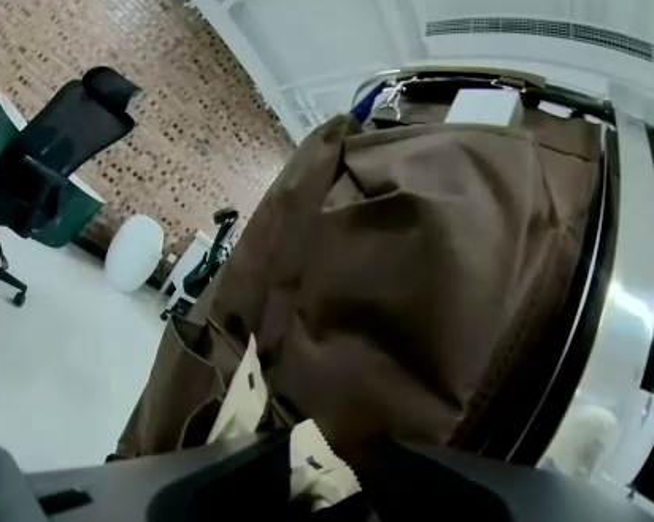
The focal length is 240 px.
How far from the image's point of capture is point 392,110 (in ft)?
0.749

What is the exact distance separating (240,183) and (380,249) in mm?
2940

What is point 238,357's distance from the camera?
17.9cm

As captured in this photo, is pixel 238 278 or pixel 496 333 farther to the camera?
pixel 238 278

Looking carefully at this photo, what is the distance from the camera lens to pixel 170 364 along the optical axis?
0.154m

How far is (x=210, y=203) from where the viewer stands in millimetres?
2557

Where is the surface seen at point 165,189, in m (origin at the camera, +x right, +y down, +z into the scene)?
(-1.607, -0.777, 2.205)

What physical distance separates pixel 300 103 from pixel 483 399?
10.314 ft

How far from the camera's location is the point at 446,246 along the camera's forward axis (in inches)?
3.16

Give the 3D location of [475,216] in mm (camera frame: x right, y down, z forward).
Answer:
(52, -17, 77)

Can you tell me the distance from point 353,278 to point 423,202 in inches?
1.71

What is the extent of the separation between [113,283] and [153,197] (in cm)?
92.3

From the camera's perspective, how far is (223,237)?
1945 millimetres

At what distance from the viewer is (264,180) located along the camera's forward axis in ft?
9.492

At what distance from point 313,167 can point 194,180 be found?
8.962ft

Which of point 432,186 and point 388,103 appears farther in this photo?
point 388,103

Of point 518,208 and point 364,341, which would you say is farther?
point 364,341

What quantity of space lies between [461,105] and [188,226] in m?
2.852

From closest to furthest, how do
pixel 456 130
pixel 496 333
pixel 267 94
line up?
pixel 496 333 < pixel 456 130 < pixel 267 94

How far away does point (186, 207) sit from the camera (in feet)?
7.862

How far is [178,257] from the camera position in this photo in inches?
97.69

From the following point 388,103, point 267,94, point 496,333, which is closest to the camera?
point 496,333

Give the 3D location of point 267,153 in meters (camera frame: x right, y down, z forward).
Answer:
(-0.697, -1.292, 2.796)
